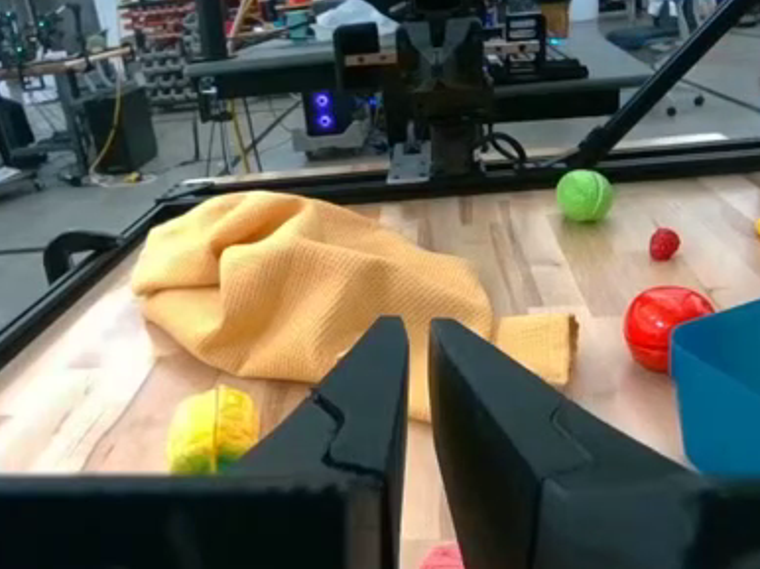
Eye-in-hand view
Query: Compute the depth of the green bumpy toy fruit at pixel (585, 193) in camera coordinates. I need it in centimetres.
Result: 61.3 centimetres
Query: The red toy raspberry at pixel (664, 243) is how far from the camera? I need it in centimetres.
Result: 52.6 centimetres
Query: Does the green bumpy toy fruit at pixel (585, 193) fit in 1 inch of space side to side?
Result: no
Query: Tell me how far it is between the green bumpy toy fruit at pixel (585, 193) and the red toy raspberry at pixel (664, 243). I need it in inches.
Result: 4.1 inches
